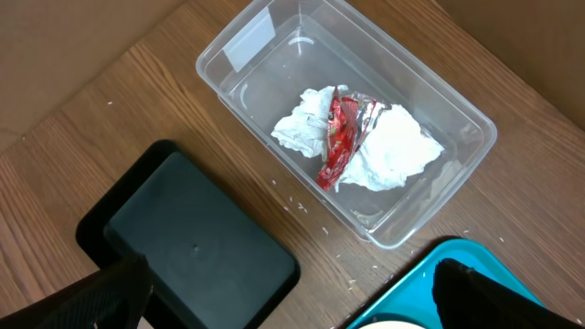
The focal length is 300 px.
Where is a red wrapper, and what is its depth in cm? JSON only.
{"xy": [342, 128], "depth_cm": 38.5}
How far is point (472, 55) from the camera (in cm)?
44.5
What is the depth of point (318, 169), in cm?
42.3
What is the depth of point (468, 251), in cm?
39.3
